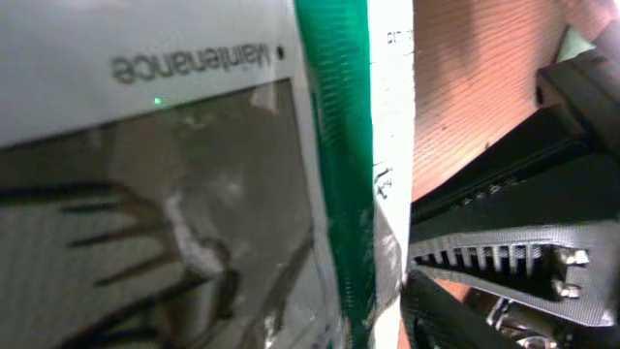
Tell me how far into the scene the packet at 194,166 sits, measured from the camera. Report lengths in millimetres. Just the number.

67

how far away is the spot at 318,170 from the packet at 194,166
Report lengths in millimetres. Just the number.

31

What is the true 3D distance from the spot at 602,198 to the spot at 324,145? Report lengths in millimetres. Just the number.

68

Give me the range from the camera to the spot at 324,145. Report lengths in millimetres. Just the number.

82

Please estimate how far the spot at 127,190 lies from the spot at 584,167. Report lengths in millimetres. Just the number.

108

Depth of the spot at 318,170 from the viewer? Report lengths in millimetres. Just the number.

83

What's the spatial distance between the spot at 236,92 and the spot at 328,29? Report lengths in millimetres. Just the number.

26

